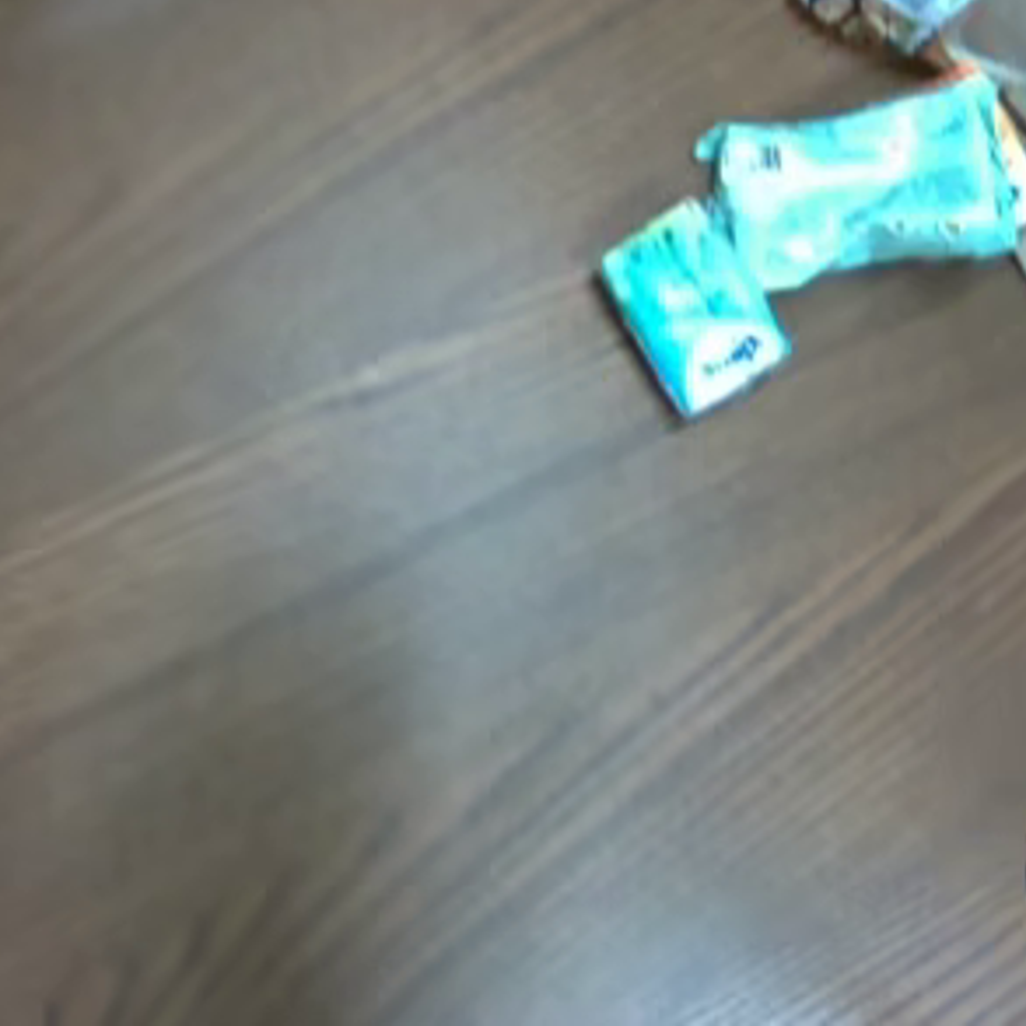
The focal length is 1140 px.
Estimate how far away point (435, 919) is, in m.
0.44
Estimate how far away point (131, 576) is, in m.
0.45
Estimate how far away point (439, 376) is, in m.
0.48
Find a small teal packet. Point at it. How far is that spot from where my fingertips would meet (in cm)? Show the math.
Where the fingertips would meet: at (482, 802), depth ≈ 9.5 cm
Small teal packet: at (688, 295), depth ≈ 46.3 cm
Forward = object depth - fingertip depth = 46.3 - 9.5 = 36.8 cm
Right of the fingertips ≈ 8.0 cm
Down from the fingertips ≈ -7.6 cm
Distance = sqrt(forward^2 + right^2 + down^2) = sqrt(36.8^2 + 8.0^2 + (-7.6)^2) = 38.4 cm
